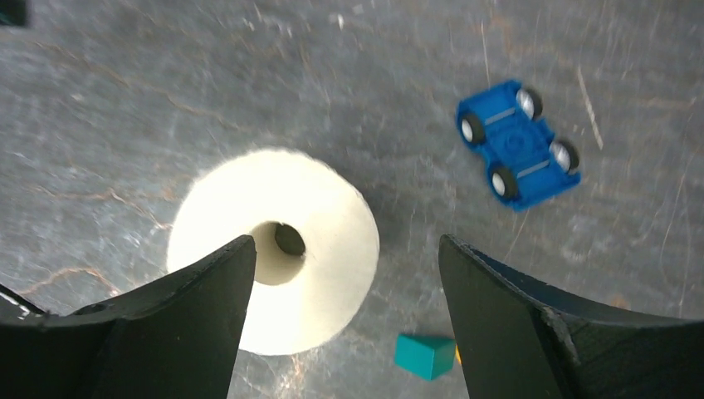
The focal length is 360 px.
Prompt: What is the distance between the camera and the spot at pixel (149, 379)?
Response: ~7.1 cm.

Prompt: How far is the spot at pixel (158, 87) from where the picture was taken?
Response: ~28.9 cm.

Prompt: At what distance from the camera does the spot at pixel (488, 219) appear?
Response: ~29.8 cm.

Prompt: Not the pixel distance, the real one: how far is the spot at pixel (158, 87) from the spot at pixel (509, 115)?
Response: ~28.0 cm.

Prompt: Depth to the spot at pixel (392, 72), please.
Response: ~29.4 cm.

